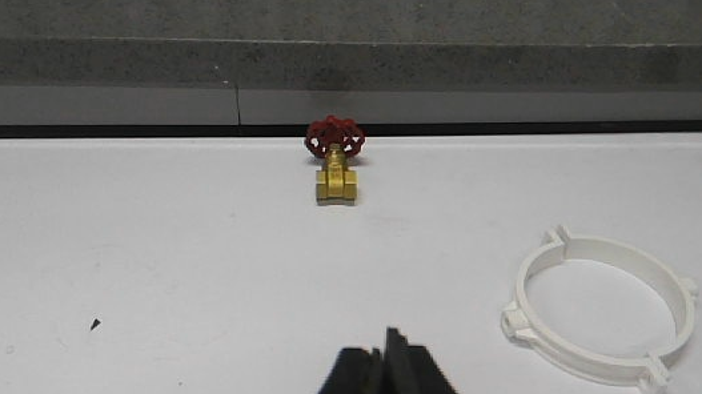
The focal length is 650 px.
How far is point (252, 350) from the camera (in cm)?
42.6
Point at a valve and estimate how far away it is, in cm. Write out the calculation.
Position in the image: (333, 139)
Endpoints: (335, 117), (335, 201)
Size in pixels = 201 − 117 = 84 px
Real size ≈ 7.3 cm
Depth = focal length × real size ÷ size in pixels = 650 × 7.3 ÷ 84 = 56.5 cm
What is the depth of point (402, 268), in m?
0.49
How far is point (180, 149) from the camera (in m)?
0.59
